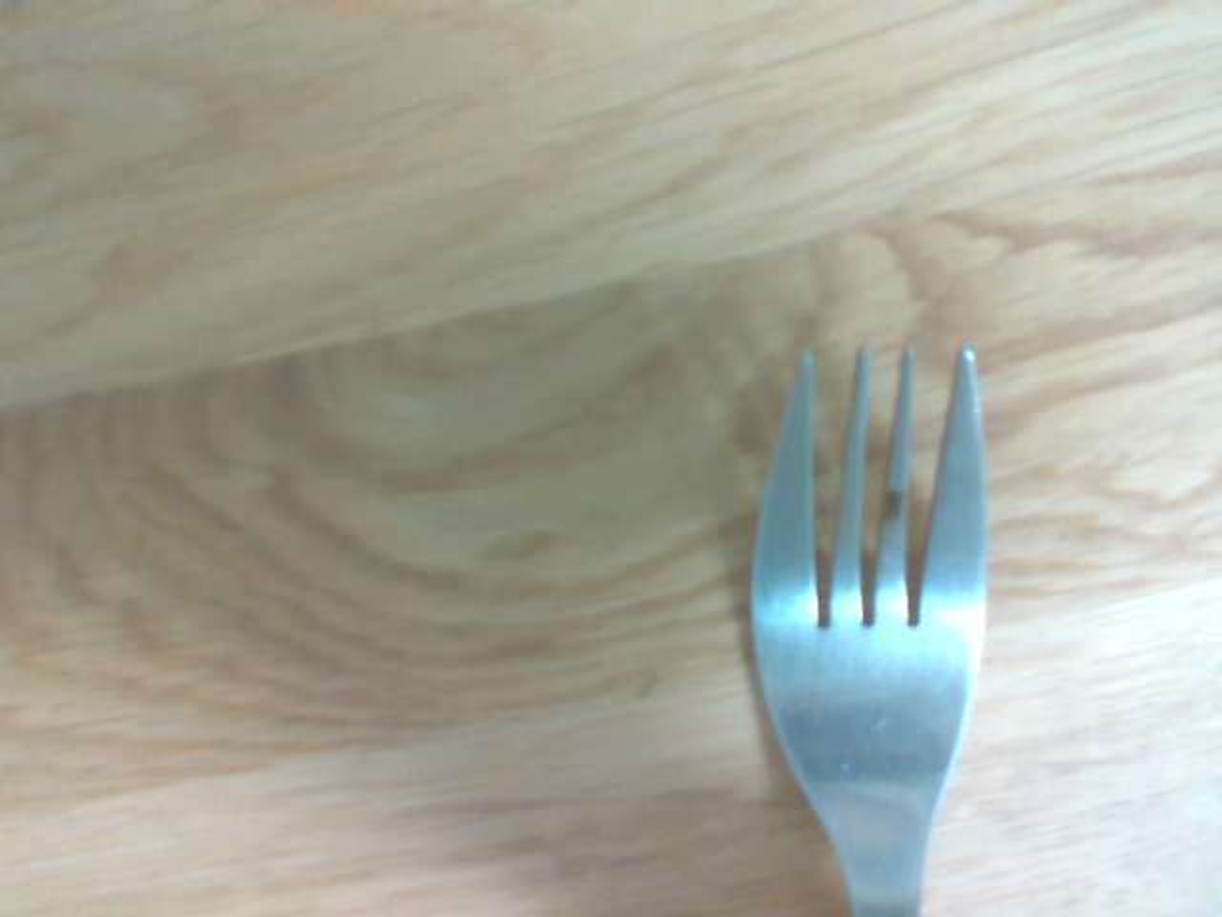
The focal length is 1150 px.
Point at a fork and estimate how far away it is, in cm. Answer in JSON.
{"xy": [871, 679], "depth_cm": 13.9}
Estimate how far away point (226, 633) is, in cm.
14.8
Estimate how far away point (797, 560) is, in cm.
14.0
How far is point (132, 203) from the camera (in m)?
0.146
